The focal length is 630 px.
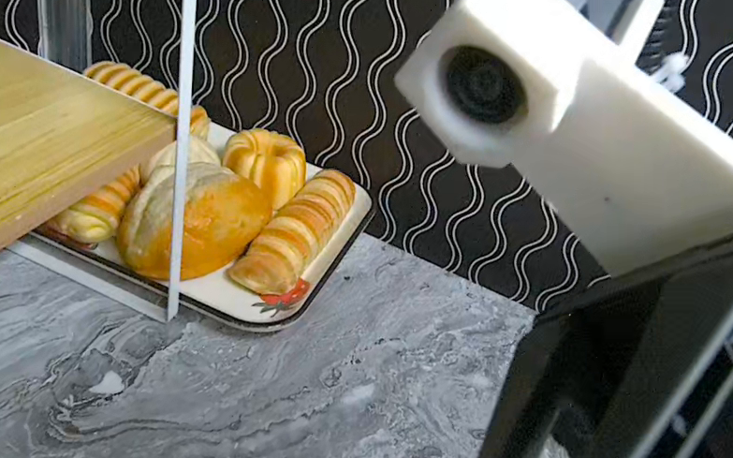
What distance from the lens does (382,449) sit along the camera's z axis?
45.1 centimetres

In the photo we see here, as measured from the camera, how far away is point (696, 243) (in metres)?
0.14

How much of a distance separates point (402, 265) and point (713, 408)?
0.54 meters

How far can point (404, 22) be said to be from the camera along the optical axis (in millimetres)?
612

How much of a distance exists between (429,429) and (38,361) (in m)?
0.28

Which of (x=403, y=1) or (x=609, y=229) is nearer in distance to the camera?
(x=609, y=229)

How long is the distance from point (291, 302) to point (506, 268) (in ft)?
0.86

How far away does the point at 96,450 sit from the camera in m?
0.40

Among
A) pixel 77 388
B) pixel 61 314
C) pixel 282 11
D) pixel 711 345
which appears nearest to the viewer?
pixel 711 345

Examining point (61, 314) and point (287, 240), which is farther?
point (287, 240)

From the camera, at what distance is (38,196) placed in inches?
12.68

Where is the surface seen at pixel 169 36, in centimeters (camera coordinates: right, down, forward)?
(-21.6, -19.8, 73.1)

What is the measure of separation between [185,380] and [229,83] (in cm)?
36.7

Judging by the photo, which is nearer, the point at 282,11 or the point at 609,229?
the point at 609,229

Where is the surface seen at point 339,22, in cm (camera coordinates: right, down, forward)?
(-2.5, -18.9, 64.0)

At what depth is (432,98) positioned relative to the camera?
147mm

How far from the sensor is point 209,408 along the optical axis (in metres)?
0.45

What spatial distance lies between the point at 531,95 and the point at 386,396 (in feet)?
1.28

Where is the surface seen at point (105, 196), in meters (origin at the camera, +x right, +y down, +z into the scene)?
(-0.216, -0.024, 0.543)

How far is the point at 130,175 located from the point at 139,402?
0.705 feet

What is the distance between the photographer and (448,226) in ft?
2.25

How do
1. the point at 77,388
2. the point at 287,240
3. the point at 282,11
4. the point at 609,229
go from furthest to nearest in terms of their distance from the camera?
the point at 282,11, the point at 287,240, the point at 77,388, the point at 609,229

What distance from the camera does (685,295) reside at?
11.4 cm
